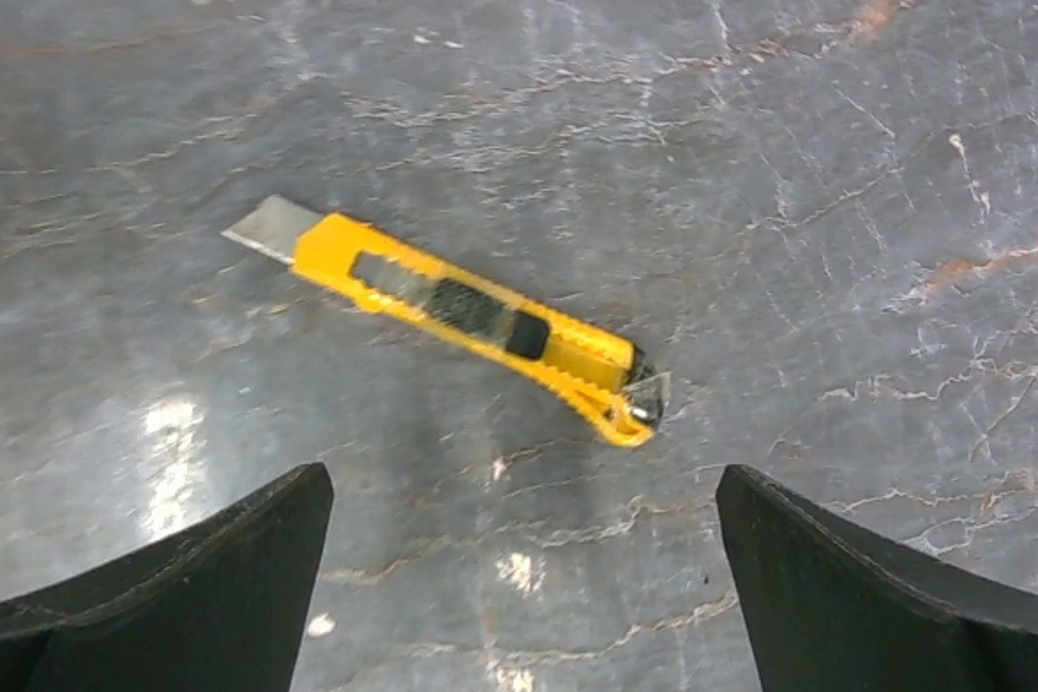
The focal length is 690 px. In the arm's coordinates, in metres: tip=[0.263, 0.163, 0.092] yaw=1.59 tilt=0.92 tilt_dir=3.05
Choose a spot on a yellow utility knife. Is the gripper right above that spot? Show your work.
Yellow utility knife: pixel (595, 369)
Spot straight below the gripper: (488, 458)
Offset right in the picture ~ 0.034 m
Offset up in the picture ~ 0.029 m
Picture right, in the arm's axes = (cos(yaw), sin(yaw)) = (cos(1.59), sin(1.59)) = (-0.019, 1.000)
Picture up, in the arm's axes = (-sin(yaw), cos(yaw)) = (-1.000, -0.019)
Move = offset right * picture right + offset up * picture up = 0.034 * (-0.019, 1.000) + 0.029 * (-1.000, -0.019) = (-0.030, 0.033) m
New position = tip + move = (0.263, 0.163) + (-0.030, 0.033) = (0.233, 0.196) m
Distance to move = sqrt((-0.030)**2 + 0.033**2) = 0.045 m
Lined up (within 0.02 m)? 0.045 >= 0.02, so no
